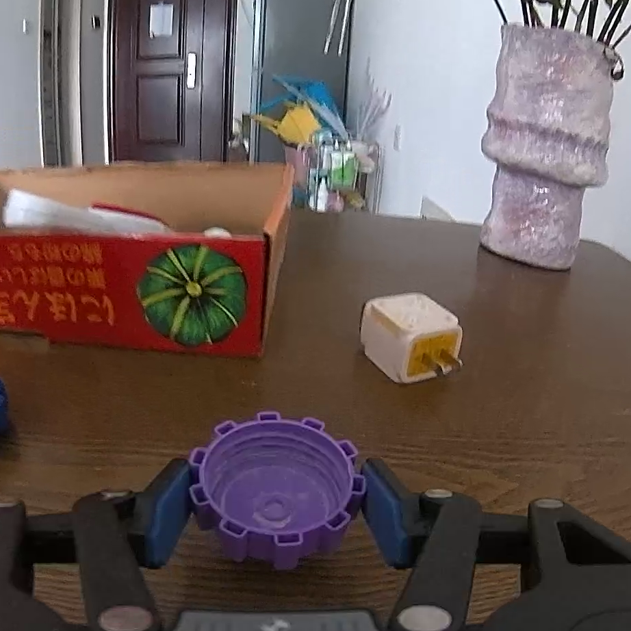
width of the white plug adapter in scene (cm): 6
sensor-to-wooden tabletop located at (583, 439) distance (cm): 23
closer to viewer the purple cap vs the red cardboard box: purple cap
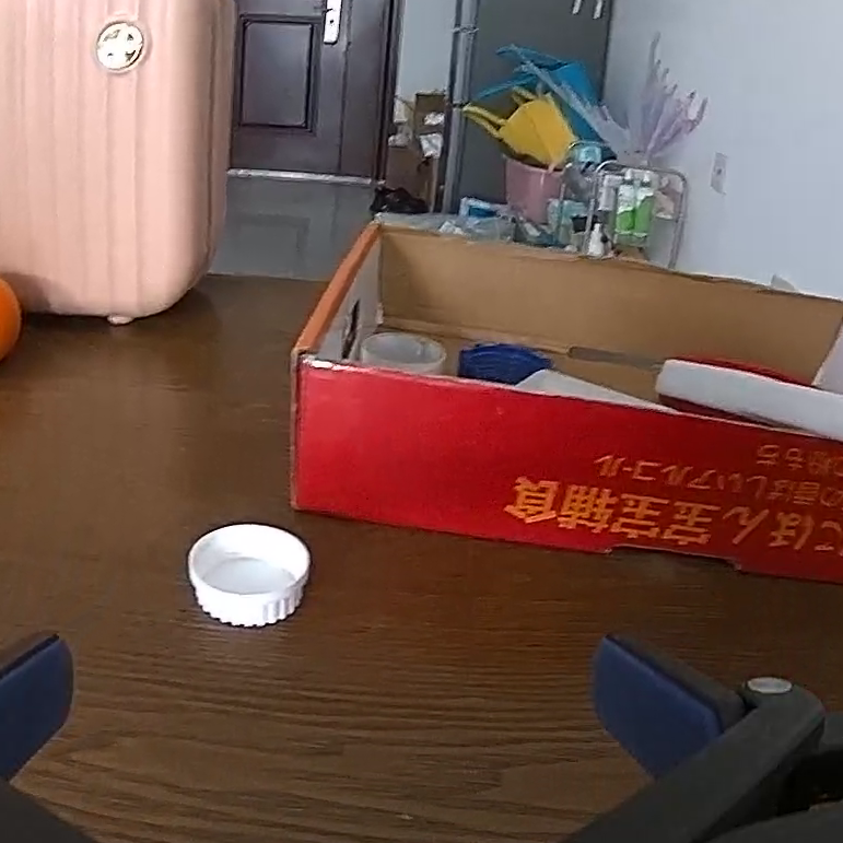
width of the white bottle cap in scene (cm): 4
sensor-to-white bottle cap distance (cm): 28
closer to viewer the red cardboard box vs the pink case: red cardboard box
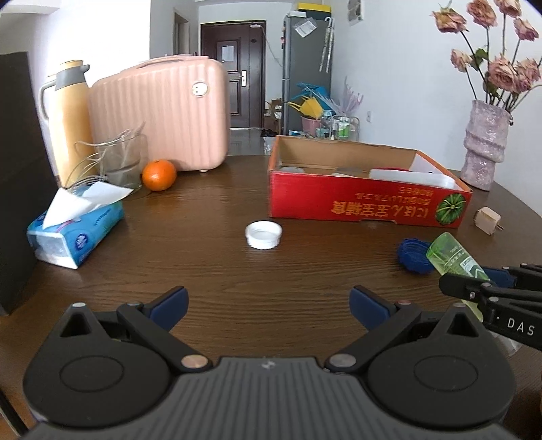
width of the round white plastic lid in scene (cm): 4
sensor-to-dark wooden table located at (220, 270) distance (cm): 27
